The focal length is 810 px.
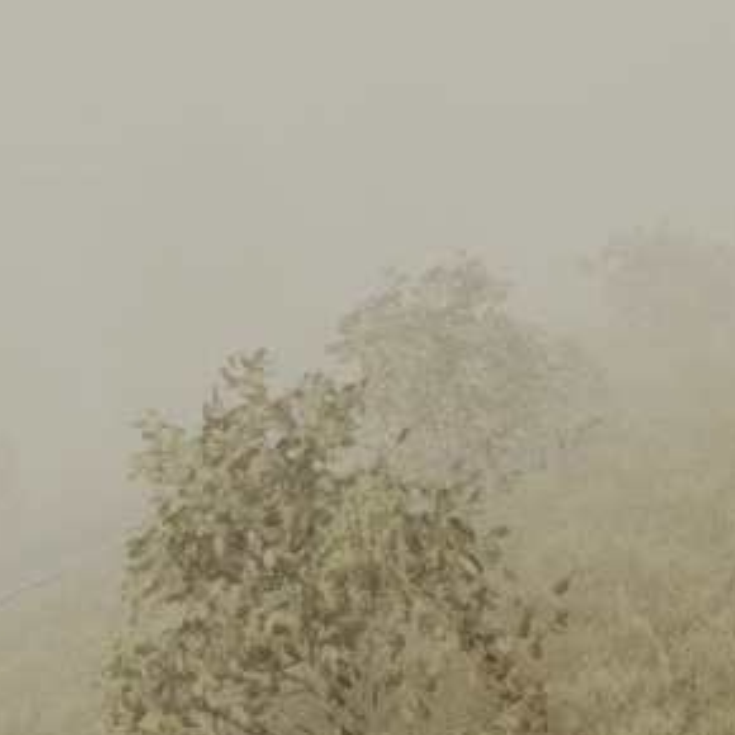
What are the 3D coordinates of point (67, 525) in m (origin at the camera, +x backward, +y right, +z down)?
(-21.93, -7.47, 3.75)

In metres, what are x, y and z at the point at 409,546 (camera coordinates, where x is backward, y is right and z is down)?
(-5.38, 0.29, 1.08)

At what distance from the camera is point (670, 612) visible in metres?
6.48

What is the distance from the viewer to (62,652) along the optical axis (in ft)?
37.9

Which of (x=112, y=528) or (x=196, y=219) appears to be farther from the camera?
(x=196, y=219)

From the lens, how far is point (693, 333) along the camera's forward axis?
18601 millimetres

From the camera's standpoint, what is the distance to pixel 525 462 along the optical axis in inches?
561

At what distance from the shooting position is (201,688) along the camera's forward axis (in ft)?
18.0

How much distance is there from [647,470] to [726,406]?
186 cm

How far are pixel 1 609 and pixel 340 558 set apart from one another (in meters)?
12.8

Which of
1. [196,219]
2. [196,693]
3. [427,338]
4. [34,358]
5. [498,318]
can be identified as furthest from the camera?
[34,358]

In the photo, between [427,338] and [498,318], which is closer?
[427,338]

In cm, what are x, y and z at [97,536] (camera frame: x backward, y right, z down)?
(-1902, -582, 347)

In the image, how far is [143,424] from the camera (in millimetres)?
6099

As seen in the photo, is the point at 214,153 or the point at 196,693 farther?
the point at 214,153

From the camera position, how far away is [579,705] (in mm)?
5532

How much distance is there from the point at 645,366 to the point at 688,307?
3.66 m

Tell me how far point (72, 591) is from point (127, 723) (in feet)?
31.9

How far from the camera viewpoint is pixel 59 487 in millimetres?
33678

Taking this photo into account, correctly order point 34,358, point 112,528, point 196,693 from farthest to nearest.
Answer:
point 34,358, point 112,528, point 196,693
